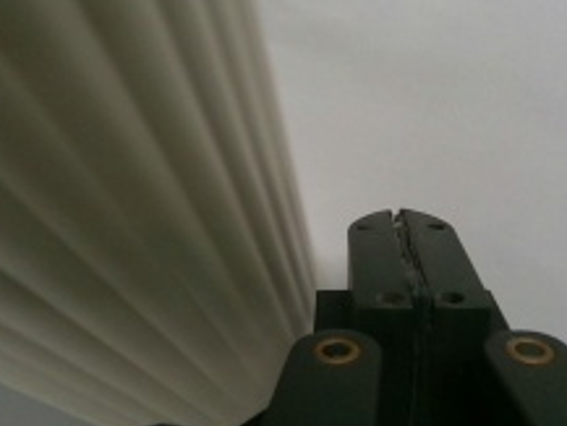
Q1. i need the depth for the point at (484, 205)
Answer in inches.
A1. 5.0

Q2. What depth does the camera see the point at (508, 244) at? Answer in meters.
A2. 0.121

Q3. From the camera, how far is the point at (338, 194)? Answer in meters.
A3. 0.134

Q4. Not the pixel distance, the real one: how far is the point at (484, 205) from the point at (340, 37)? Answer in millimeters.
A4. 64

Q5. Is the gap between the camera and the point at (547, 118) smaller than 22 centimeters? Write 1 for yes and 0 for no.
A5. 1

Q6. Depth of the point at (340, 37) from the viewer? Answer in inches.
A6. 6.2

